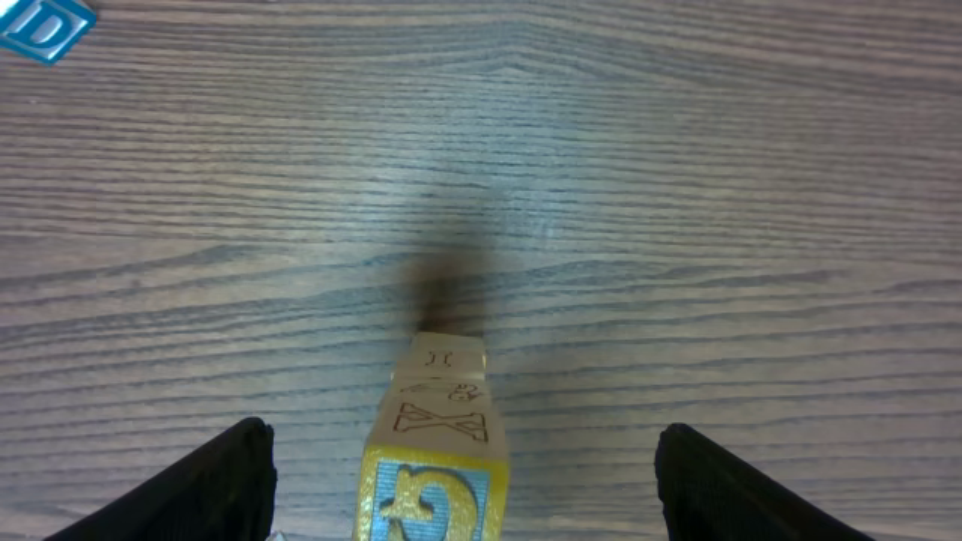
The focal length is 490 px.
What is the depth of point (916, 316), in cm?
22.3
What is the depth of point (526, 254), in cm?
21.5
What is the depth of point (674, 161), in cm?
21.5
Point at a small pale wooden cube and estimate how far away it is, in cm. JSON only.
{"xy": [436, 472], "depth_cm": 9.5}
